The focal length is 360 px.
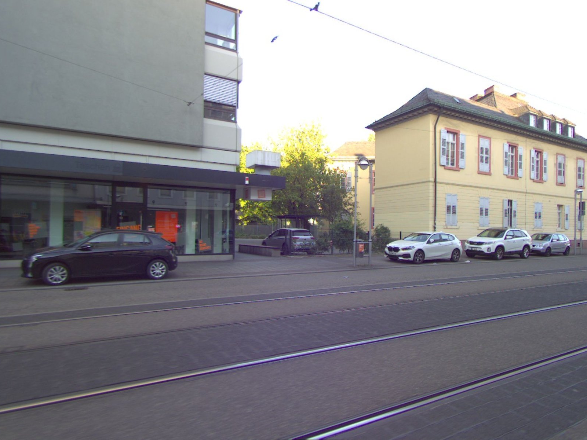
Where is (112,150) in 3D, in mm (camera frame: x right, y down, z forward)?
(-7137, -2643, 14610)

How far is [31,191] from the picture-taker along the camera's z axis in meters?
16.1

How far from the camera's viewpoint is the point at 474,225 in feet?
81.6

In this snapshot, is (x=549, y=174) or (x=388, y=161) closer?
(x=388, y=161)

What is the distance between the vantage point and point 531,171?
28.3m

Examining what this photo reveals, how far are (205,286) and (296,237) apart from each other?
1039cm

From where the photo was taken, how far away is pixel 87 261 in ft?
33.8

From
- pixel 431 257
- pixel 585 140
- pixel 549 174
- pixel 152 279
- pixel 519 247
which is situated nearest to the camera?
pixel 152 279

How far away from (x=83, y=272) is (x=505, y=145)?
28.1 meters

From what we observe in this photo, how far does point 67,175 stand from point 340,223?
41.6 feet

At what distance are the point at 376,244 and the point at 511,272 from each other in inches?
401

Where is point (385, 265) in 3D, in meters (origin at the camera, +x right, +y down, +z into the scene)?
(3.94, 1.86, 15.29)

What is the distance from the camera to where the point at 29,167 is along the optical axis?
1245 centimetres

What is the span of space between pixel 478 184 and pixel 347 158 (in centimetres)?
1755

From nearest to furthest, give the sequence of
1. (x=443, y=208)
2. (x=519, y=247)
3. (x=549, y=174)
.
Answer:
(x=519, y=247), (x=443, y=208), (x=549, y=174)

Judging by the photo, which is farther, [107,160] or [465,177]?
[465,177]

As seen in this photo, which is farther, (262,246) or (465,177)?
(465,177)

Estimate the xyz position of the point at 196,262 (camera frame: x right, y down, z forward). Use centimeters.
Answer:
(-384, 163, 1455)

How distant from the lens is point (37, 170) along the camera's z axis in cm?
1304

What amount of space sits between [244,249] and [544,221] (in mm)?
25190

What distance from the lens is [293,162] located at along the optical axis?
3315cm

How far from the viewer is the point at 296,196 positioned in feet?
105

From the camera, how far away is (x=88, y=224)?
14.3 metres
